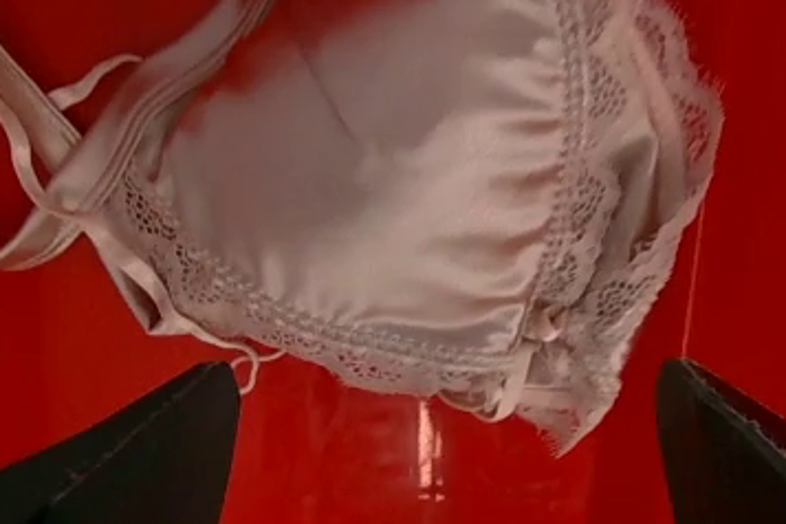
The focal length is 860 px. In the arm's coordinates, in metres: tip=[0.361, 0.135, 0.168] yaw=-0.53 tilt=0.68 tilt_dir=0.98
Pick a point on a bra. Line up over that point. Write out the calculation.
Bra: pixel (415, 168)
Spot straight below the gripper: (434, 277)
Gap right in the picture ~ -0.004 m
Gap up in the picture ~ 0.031 m
Picture right, in the arm's axes = (cos(yaw), sin(yaw)) = (cos(-0.53), sin(-0.53)) = (0.863, -0.506)
Picture up, in the arm's axes = (-sin(yaw), cos(yaw)) = (0.506, 0.863)
Move = gap right * picture right + gap up * picture up = -0.004 * (0.863, -0.506) + 0.031 * (0.506, 0.863) = (0.012, 0.029) m
Goal = tip + move = (0.361, 0.135) + (0.012, 0.029) = (0.373, 0.164) m
Distance to move = sqrt(0.012**2 + 0.029**2) = 0.031 m
Already lined up (within 0.02 m)? 0.031 >= 0.02, so no
